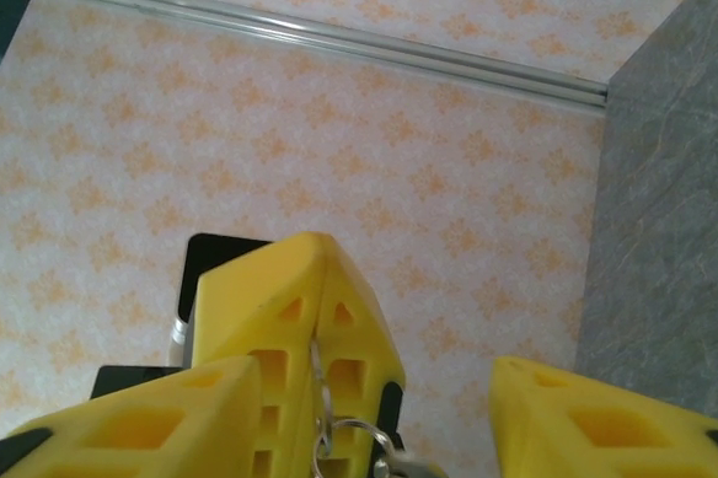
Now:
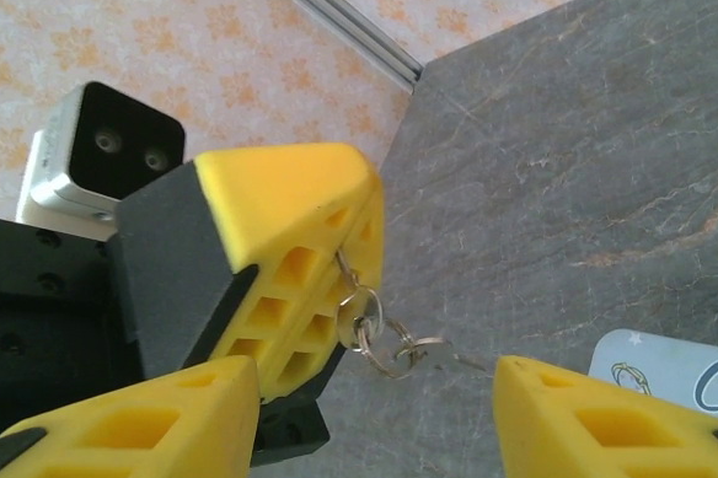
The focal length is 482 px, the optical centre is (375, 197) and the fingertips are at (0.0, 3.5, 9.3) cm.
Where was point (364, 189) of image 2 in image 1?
[312, 273]
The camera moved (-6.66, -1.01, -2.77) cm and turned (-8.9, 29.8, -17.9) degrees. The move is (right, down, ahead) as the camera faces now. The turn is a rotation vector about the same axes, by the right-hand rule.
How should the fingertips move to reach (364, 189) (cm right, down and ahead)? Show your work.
Same point in image 1: (312, 273)
Lens distortion: small
Corrected for the turn = (312, 273) rotated by (8.9, -29.8, 17.9) degrees = (0, 132)
Shift in x = 0 - 364 = -364 px
Pixels from centre = 0 - 375 = -375 px
Depth = (focal length × move right - pixels from centre × move ahead) / shift = (482 × (-6.66) - (-375) × (-2.77)) / (-364) = (-3210.12 - 1038.75) / (-364) = -4248.87 / (-364) = 11.7 cm
Right of the camera = (x - centre x) × depth / focal length = (364 - 375) × 11.7 / 482 = -0.3 cm
Down from the camera = (y - centre y) × depth / focal length = (189 - 197) × 11.7 / 482 = -0.2 cm
From the fingertips = (right, down, depth) - fingertips = (-0.3, -0.2, 11.7) - (0.0, 3.5, 9.3) = (-0.3, -3.7, 2.4) cm
Is that point where the fingertips would close? no
